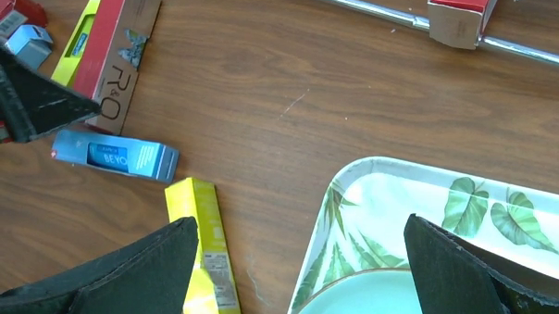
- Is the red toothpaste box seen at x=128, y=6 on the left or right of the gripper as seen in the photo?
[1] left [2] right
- [1] left
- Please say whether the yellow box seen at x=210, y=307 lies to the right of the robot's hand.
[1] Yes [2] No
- [2] No
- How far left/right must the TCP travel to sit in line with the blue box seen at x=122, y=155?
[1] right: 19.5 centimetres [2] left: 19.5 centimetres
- [2] left: 19.5 centimetres
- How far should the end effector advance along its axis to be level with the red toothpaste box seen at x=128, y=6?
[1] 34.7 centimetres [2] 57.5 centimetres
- [1] 34.7 centimetres
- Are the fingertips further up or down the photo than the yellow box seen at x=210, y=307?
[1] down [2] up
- [2] up
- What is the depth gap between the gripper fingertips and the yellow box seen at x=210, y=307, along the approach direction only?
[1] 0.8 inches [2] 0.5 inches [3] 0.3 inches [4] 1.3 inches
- [4] 1.3 inches
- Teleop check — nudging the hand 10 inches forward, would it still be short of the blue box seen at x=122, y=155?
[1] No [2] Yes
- [1] No
